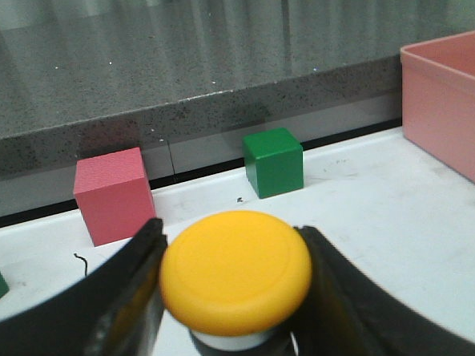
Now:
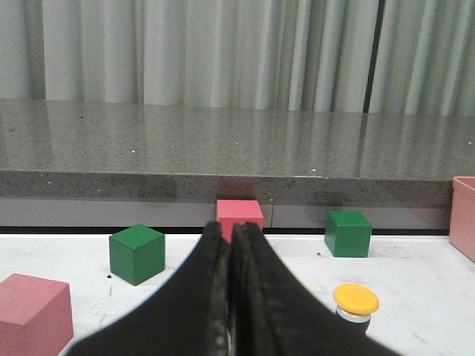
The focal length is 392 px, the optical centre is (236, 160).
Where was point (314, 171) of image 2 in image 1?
[214, 84]
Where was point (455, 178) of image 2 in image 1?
[402, 50]
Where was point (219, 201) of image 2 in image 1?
[78, 164]
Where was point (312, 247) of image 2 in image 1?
[231, 190]
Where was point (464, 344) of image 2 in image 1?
[452, 305]
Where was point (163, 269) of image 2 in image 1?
[7, 290]
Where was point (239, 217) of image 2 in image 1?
[106, 186]
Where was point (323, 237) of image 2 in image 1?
[244, 171]
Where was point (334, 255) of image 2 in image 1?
[259, 196]
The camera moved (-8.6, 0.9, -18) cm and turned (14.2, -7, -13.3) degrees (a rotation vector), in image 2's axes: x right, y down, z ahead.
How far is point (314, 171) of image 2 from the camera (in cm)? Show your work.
Same point in image 1: (214, 84)
Lens distortion: small
Without the rotation = (214, 84) rotated by (-14.2, 7, 13.3) degrees = (268, 184)
Shift in x = 268 - 314 = -46 px
Pixels from centre = 268 - 236 = 32 px
Depth = (focal length * move right - pixels from centre * move ahead) / shift = (392 * (-8.6) - 32 * (-18)) / (-46) = (-3371.2 - (-576)) / (-46) = -2795.2 / (-46) = 60.8 cm
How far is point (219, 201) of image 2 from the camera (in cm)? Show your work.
Same point in image 1: (78, 164)
Lens distortion: small
Without the rotation = (78, 164) rotated by (-14.2, 7, 13.3) degrees = (120, 229)
Shift in x = 120 - 219 = -99 px
Pixels from centre = 120 - 236 = -116 px
Depth = (focal length * move right - pixels from centre * move ahead) / shift = (392 * (-8.6) - (-116) * (-18)) / (-99) = (-3371.2 - 2088) / (-99) = -5459.2 / (-99) = 55.1 cm
